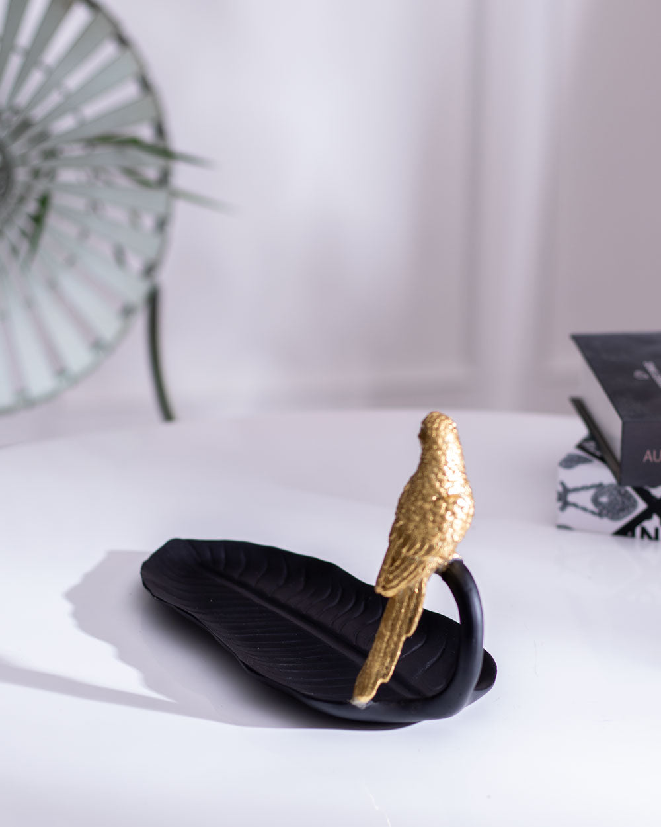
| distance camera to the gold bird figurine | 74.8 cm |
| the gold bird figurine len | 15.9 cm |
